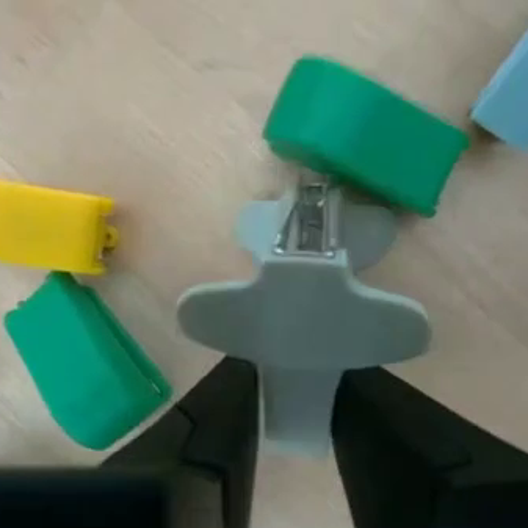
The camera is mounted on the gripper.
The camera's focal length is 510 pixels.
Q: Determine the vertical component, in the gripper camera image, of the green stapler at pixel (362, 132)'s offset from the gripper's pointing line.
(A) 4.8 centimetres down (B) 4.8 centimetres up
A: (B) 4.8 centimetres up
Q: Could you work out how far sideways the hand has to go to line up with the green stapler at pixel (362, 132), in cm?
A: 1.1 centimetres to the right.
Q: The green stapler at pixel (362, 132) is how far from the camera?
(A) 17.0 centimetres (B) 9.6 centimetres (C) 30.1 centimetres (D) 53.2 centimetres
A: (B) 9.6 centimetres
